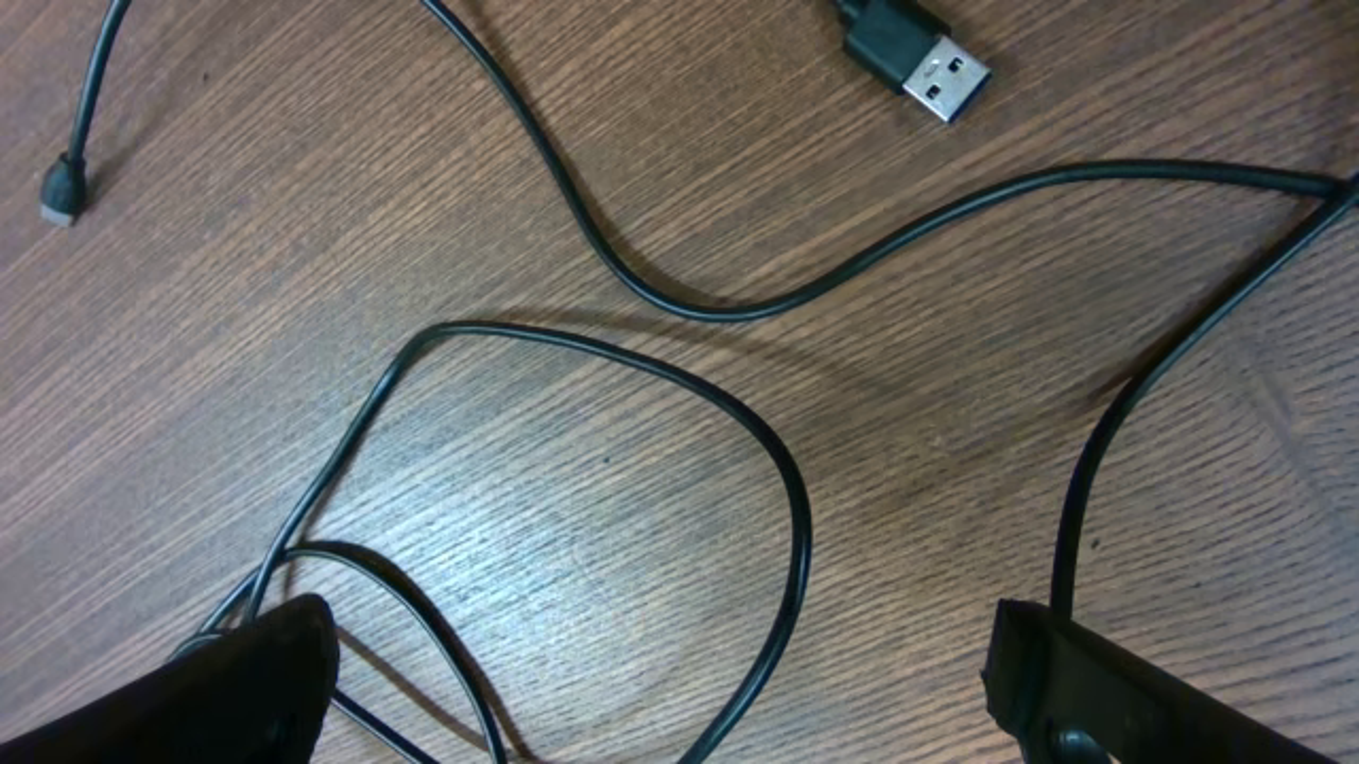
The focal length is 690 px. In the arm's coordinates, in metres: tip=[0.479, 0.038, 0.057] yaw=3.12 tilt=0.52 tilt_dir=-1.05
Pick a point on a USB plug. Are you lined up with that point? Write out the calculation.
USB plug: pixel (931, 68)
Spot straight below the gripper: (755, 534)
Error right in the picture ≈ 0.038 m
Error up in the picture ≈ 0.100 m
Picture right, in the arm's axes = (cos(yaw), sin(yaw)) = (cos(3.12), sin(3.12)) = (-1.000, 0.022)
Picture up, in the arm's axes = (-sin(yaw), cos(yaw)) = (-0.022, -1.000)
Move = error right · picture right + error up · picture up = 0.038 · (-1.000, 0.022) + 0.100 · (-0.022, -1.000) = (-0.040, -0.099) m
Target = tip + move = (0.479, 0.038) + (-0.040, -0.099) = (0.439, -0.061) m
Distance to move = √((-0.040)² + (-0.099)²) = 0.107 m
Lined up (within 0.02 m)? 0.107 ≥ 0.02, so no
